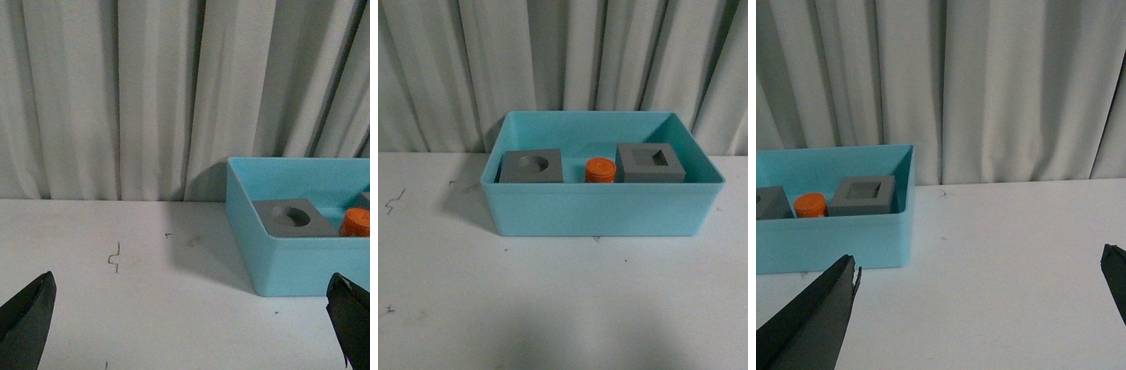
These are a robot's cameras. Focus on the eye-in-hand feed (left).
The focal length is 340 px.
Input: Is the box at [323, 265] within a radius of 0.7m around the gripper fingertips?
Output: yes
